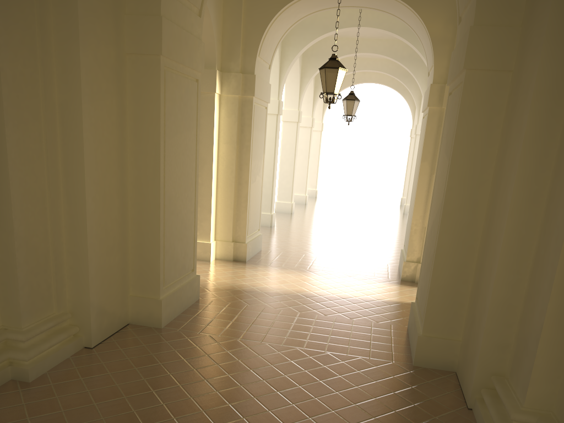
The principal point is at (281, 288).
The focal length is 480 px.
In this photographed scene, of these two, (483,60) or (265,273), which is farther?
(265,273)

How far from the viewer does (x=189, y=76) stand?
6893mm

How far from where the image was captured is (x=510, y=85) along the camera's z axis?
526cm

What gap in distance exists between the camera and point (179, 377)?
217 inches

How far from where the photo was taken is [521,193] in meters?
4.62

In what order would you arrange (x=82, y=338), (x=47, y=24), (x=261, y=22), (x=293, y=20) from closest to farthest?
(x=47, y=24), (x=82, y=338), (x=261, y=22), (x=293, y=20)

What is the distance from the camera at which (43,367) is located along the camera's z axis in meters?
5.34

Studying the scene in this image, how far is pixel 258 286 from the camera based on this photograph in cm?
926

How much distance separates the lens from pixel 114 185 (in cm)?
611

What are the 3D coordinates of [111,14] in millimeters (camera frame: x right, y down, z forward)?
(-1973, -3169, 5582)

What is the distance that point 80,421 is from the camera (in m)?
4.54

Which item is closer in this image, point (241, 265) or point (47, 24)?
point (47, 24)

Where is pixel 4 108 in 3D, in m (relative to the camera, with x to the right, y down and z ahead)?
(-2.67, -1.73, 4.64)

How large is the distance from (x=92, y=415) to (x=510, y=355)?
426 centimetres

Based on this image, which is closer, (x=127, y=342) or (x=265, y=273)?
(x=127, y=342)

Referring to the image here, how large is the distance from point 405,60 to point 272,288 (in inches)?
497

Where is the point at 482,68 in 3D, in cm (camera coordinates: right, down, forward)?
(218, -240, 525)

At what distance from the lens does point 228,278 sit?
9628 mm

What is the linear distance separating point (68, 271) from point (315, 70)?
15249 millimetres

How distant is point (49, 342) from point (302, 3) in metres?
8.36

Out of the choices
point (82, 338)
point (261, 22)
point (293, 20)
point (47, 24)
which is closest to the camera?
point (47, 24)

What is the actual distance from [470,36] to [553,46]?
1162mm

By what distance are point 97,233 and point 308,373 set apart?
121 inches
